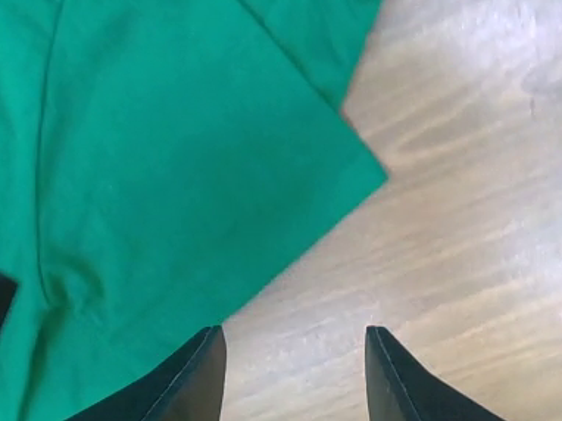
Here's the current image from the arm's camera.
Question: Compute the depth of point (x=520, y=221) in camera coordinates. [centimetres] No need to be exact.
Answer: 26

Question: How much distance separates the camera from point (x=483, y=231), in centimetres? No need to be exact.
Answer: 27

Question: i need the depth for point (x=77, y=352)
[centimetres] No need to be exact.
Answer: 33

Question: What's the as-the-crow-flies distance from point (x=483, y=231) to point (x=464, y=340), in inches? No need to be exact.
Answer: 2

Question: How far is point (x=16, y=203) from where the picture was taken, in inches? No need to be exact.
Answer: 12

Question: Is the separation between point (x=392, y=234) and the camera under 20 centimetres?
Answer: No

